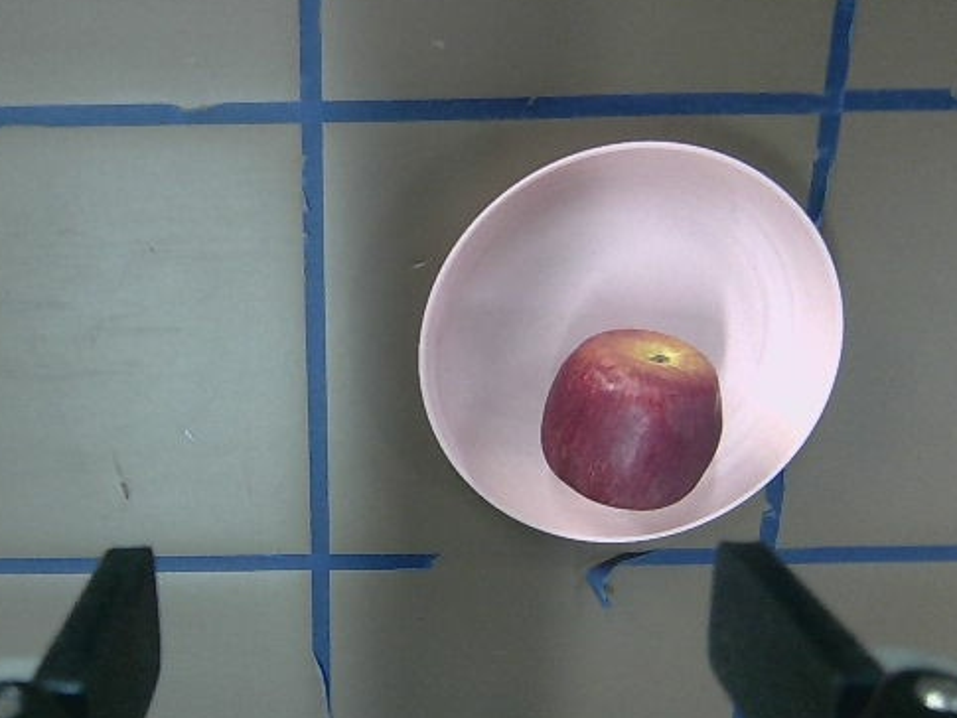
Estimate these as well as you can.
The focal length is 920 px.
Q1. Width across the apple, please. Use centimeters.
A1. 7.4 cm

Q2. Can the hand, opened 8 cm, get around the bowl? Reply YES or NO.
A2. NO

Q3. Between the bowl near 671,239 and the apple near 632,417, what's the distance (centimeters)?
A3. 10.0 cm

